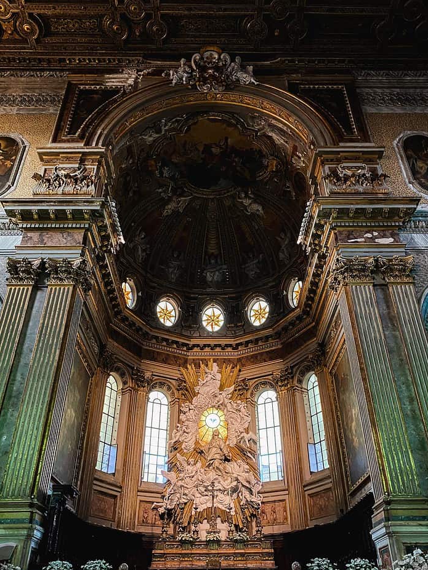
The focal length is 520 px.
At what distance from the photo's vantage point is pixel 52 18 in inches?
761

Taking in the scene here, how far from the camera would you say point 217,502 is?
16910 mm

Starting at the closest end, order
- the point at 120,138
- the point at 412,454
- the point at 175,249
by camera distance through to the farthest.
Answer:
the point at 412,454
the point at 120,138
the point at 175,249

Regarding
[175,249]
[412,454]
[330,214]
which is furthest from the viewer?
[175,249]

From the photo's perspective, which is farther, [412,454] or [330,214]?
[330,214]

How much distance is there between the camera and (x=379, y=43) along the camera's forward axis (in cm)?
2013

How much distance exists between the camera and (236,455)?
18.8 metres

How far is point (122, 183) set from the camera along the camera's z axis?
20740mm

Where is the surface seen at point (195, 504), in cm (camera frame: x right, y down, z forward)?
(-61, 724, 1697)

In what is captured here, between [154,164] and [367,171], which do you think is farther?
[154,164]

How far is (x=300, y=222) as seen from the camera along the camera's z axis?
2223 centimetres

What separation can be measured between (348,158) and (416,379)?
313 inches

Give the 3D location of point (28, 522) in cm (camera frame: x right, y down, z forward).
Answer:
(-389, 497, 1078)

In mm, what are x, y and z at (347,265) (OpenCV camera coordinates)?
(3773, -540, 14735)

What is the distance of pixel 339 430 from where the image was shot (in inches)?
705

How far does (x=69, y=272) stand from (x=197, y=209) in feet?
36.7

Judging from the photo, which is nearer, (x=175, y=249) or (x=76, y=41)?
(x=76, y=41)

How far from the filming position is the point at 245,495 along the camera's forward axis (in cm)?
1713

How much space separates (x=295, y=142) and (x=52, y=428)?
1310 cm

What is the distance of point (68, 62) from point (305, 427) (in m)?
16.9

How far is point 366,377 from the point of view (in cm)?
1298

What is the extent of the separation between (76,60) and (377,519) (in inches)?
737

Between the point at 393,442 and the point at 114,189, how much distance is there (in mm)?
13435
